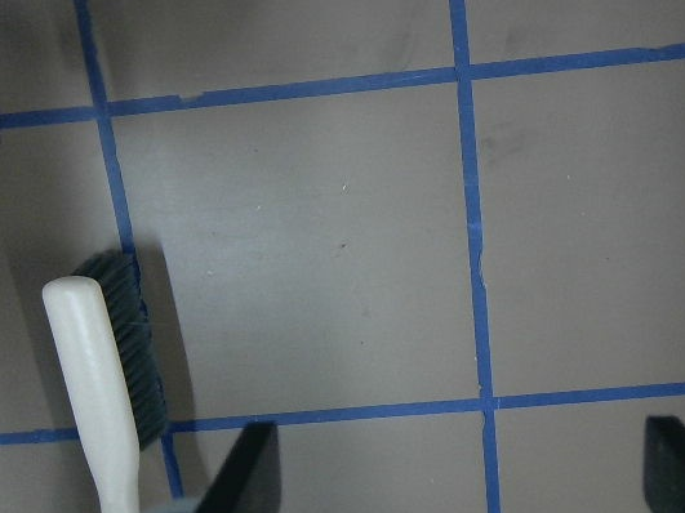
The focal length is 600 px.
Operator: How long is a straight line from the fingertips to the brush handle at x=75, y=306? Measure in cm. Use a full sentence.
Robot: The Euclidean distance from the gripper fingertips to the brush handle at x=75, y=306 is 30.8 centimeters.
